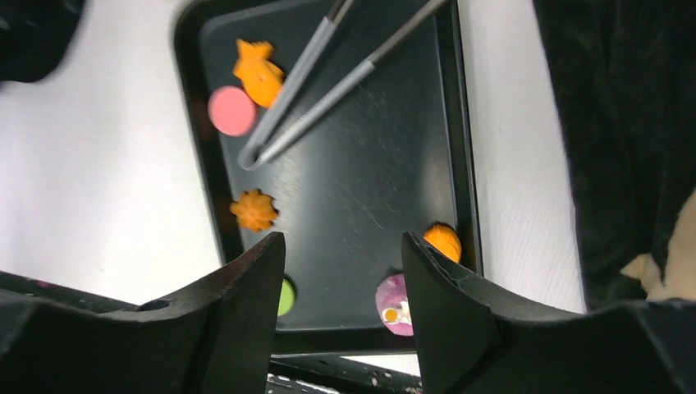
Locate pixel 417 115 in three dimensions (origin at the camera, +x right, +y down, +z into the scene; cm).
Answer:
(6.1, -7.2, 30.6)

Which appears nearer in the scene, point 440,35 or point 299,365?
point 440,35

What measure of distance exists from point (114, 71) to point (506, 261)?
41.7 centimetres

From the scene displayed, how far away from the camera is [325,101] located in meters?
0.32

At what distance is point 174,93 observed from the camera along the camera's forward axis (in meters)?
0.34

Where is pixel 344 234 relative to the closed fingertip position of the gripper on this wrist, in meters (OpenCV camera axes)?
(0.000, 0.018, 0.191)

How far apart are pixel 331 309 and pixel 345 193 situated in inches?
4.79

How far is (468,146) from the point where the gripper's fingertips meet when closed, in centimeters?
17.4

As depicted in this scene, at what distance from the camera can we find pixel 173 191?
1.191 feet

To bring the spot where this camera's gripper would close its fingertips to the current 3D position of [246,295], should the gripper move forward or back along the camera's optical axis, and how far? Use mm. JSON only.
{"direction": "back", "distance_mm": 57}

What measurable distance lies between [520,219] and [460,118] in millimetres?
106

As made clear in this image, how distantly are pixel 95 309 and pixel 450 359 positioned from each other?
472mm

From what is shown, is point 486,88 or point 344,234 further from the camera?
point 344,234

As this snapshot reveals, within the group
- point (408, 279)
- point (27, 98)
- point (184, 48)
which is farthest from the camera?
point (27, 98)

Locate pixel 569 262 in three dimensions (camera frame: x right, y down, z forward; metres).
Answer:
(0.197, 0.056, 0.311)

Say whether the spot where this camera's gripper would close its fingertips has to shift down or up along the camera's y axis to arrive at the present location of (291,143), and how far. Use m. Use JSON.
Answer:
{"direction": "up", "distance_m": 0.068}

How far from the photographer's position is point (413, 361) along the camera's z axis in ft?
1.17

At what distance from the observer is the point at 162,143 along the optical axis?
35.4 centimetres

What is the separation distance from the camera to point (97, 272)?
40.1 cm

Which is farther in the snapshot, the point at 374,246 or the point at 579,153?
the point at 374,246

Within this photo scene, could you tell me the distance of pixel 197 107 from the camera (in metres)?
0.33

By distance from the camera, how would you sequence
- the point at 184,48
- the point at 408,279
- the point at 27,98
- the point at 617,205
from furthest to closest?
1. the point at 27,98
2. the point at 184,48
3. the point at 617,205
4. the point at 408,279

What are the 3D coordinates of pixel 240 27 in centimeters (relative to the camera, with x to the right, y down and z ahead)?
(-9.5, -15.3, 31.7)

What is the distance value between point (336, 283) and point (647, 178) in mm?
267

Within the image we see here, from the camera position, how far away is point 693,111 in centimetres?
19.3

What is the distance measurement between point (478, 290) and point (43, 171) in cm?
47.5

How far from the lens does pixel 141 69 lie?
1.122 feet
